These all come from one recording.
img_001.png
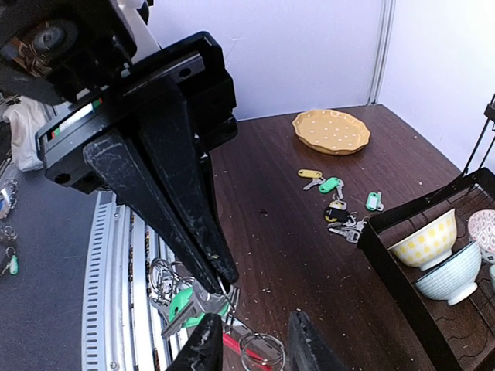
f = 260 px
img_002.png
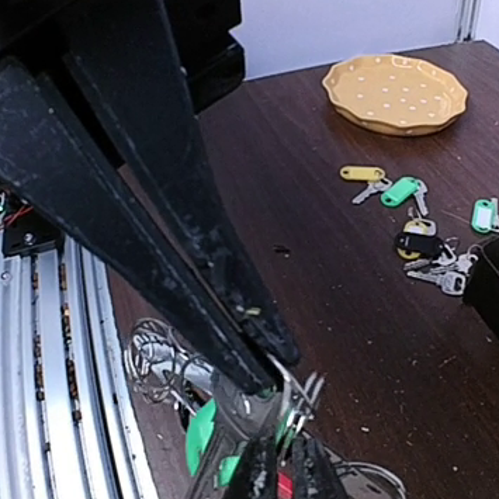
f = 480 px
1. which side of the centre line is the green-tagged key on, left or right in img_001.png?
right
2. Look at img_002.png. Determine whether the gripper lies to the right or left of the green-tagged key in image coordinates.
left
